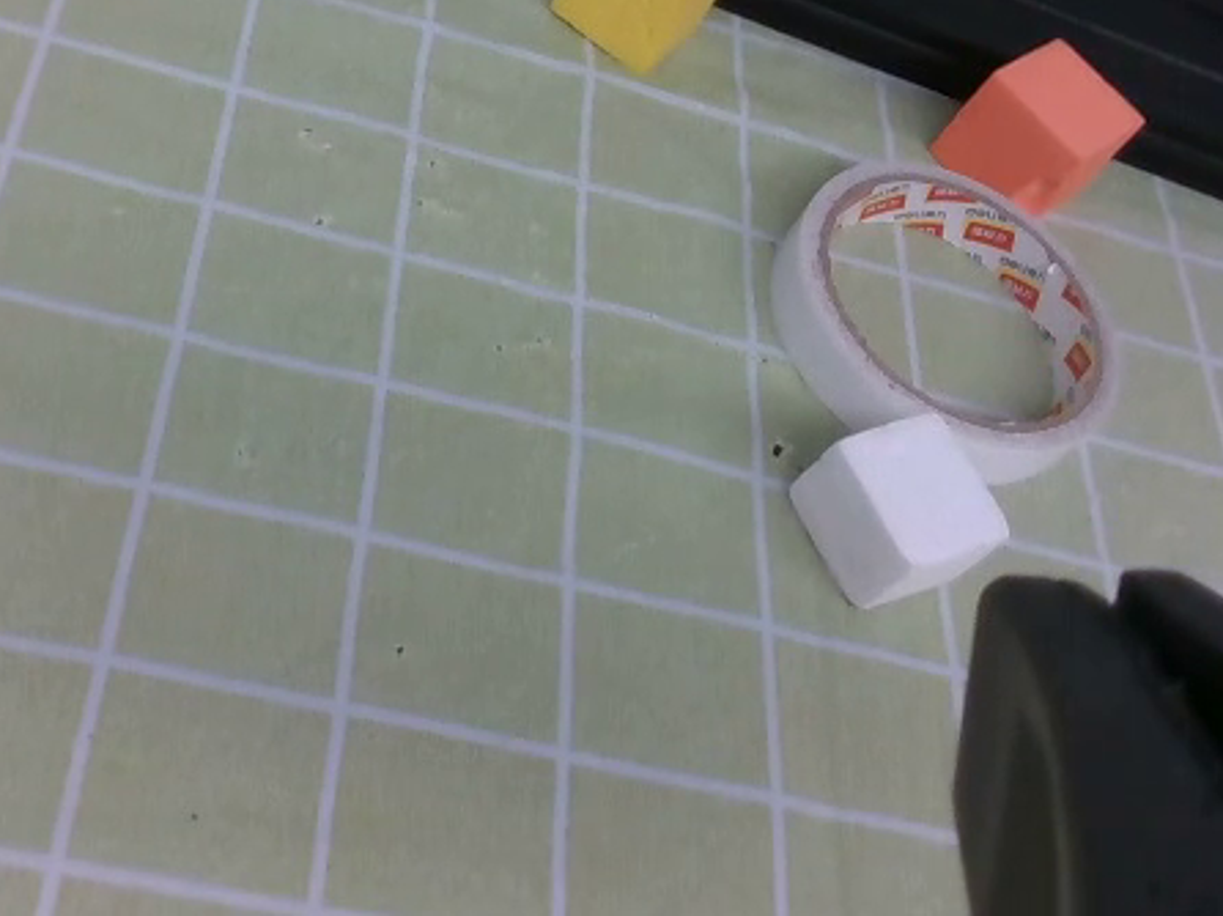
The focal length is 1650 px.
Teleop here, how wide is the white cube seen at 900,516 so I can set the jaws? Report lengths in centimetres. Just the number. 4.2
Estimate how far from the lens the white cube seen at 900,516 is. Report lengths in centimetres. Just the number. 38.3
